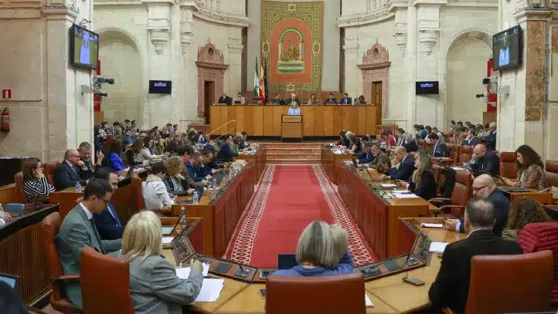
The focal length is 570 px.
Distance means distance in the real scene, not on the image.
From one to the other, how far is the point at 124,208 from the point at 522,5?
7279mm

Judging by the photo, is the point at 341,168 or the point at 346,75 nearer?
the point at 341,168

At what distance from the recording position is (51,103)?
978cm

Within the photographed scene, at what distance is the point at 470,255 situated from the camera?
2.87 metres

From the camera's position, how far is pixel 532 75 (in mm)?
9364

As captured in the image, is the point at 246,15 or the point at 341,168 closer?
the point at 341,168

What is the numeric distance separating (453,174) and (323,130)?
1176cm

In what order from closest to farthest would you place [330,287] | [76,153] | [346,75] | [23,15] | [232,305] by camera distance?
[330,287]
[232,305]
[76,153]
[23,15]
[346,75]

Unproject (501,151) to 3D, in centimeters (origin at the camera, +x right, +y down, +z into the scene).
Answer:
(411, -10, 1039)

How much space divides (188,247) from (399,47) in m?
15.5

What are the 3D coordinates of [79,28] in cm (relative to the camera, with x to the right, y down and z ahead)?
(-348, -225, 994)

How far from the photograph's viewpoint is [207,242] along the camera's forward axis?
5.73m

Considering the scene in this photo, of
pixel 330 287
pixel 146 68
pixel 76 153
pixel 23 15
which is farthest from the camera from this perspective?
pixel 146 68

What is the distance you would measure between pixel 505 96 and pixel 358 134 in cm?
845

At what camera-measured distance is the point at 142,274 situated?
2892 millimetres

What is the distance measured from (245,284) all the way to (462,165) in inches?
308

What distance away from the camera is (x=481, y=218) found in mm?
3055

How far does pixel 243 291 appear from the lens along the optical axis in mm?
3200

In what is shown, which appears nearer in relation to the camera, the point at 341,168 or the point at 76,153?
the point at 76,153

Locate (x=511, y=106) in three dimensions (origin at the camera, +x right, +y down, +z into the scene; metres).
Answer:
(4.12, -0.90, 9.98)

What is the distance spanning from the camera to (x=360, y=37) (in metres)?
21.0

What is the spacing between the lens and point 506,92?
1016 centimetres

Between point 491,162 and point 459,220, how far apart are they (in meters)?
4.01
